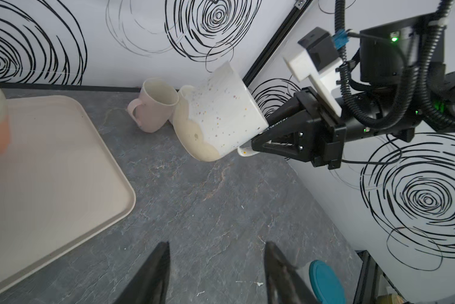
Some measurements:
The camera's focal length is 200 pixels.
(1) To centre the beige tray @ [22, 207] in the photo, should the beige tray @ [22, 207] be slid right or left, as seen from the camera?
Solution: right
(2) Reading the photo left to right like a line of English text, do you come to the beige tray @ [22, 207] before or after the photo's centre?
Solution: before
